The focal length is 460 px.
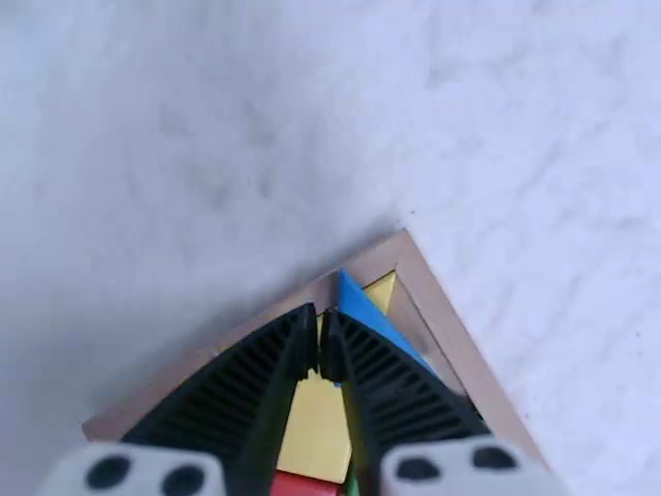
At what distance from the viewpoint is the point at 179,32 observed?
144mm

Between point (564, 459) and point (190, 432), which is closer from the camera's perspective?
point (190, 432)

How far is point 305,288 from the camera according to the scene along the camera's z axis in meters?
0.145

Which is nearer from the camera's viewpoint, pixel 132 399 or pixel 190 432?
pixel 190 432

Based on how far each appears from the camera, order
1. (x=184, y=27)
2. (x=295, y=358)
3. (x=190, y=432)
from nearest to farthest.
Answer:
1. (x=190, y=432)
2. (x=295, y=358)
3. (x=184, y=27)

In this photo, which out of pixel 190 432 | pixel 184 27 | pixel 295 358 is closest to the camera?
pixel 190 432

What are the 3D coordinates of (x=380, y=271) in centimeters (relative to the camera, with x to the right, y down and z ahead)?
(1.2, 0.7, 14.4)

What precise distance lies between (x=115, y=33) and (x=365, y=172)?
0.288 feet

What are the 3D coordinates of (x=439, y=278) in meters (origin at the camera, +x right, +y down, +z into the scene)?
(0.033, 0.010, 0.154)

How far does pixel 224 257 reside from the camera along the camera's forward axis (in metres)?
0.150

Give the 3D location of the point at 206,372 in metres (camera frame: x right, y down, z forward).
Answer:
(-0.028, 0.026, 0.098)

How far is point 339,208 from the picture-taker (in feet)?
0.495

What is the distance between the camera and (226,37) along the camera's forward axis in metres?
0.145

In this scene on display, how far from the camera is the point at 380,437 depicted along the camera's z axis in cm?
8.2

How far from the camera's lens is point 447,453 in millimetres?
75

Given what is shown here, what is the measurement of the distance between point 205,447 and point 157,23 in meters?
0.126

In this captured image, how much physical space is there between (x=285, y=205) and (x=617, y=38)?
0.395 ft

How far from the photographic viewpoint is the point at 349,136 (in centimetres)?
14.9

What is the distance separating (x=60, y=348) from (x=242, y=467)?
0.341 feet

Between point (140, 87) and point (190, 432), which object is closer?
point (190, 432)

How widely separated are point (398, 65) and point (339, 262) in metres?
0.066

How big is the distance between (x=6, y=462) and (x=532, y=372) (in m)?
0.176

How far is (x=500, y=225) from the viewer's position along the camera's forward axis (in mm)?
154
